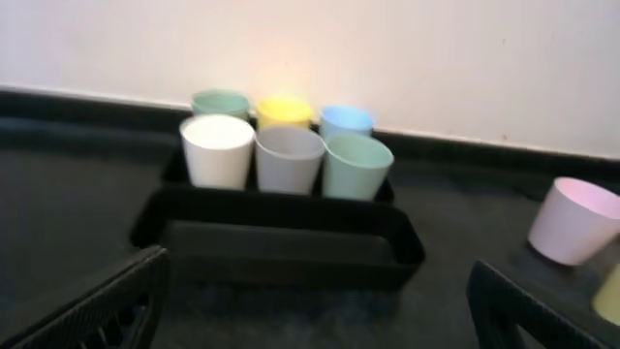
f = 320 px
whether pixel (555, 242) is farther from the viewer than pixel (371, 322)
(yes/no) -> Yes.
How far is pixel (371, 322) from pixel (102, 160)? -> About 0.40 m.
Which is nearer to the camera, would you say: pixel (464, 69) or pixel (566, 265)? -> Pixel (566, 265).
How far from the camera would you say pixel (530, 239) is? -> About 0.41 m.
